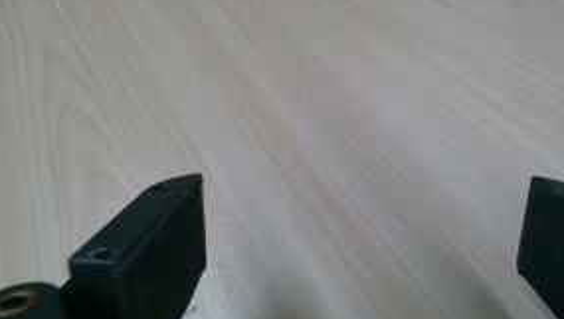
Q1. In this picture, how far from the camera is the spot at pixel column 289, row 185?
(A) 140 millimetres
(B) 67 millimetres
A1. A

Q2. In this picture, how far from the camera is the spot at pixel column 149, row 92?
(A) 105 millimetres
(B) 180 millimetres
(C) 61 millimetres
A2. B

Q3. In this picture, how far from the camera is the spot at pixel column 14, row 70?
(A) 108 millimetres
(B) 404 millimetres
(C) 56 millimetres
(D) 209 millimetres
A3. D

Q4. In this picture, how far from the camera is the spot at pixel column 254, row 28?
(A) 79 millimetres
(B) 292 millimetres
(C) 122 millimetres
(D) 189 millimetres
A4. D

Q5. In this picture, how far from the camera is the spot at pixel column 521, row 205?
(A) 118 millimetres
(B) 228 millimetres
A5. A

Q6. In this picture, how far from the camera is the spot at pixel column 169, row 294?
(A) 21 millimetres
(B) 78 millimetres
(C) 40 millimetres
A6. B

